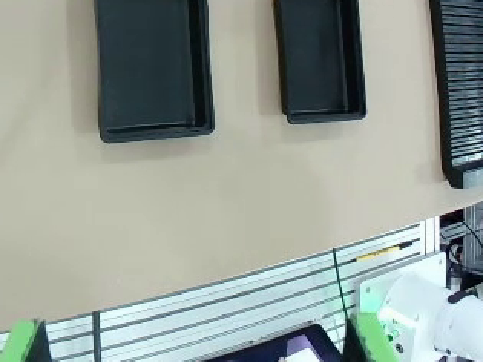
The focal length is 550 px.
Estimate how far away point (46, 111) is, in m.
0.589
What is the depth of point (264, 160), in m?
0.715
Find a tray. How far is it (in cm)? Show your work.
Pixel: (151, 14)
Edges: (98, 56), (207, 51)
Apparent size = sqrt((207 - 98)^2 + (56 - 51)^2) = 109 px
True size: about 12.8 cm
Distance = focal length * true size / apparent size = 550 * 12.8 / 109 = 64.6 cm
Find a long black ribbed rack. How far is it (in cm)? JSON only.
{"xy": [469, 75], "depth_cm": 86.5}
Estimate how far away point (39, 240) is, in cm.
59.2
